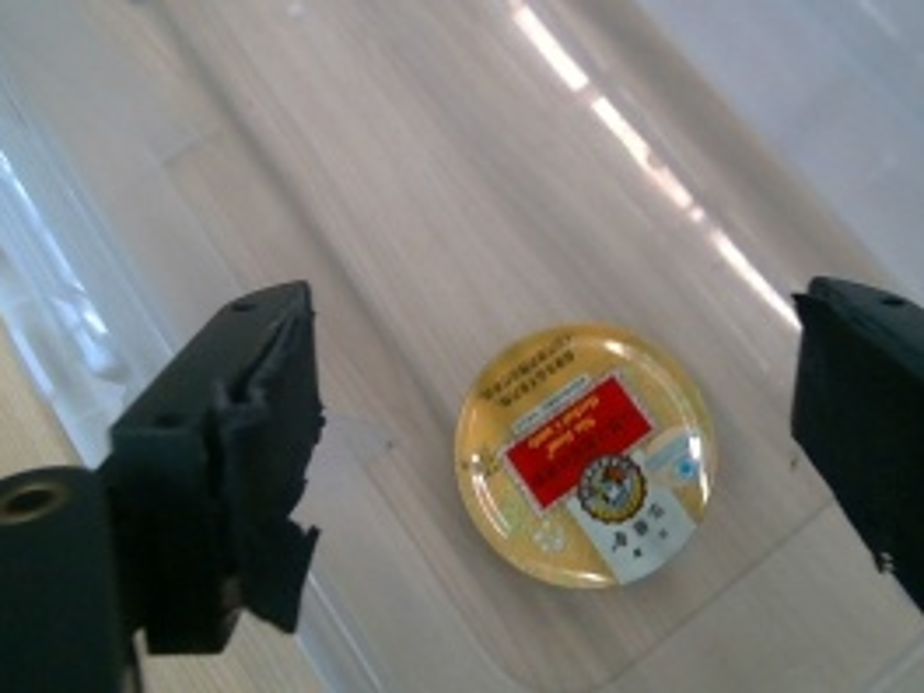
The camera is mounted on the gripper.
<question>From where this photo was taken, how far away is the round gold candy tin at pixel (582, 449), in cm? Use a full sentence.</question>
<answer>In camera coordinates, the round gold candy tin at pixel (582, 449) has a depth of 20.2 cm.</answer>
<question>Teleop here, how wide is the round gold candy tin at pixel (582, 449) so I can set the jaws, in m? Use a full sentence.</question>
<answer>Side to side, the width of the round gold candy tin at pixel (582, 449) is about 0.067 m.</answer>
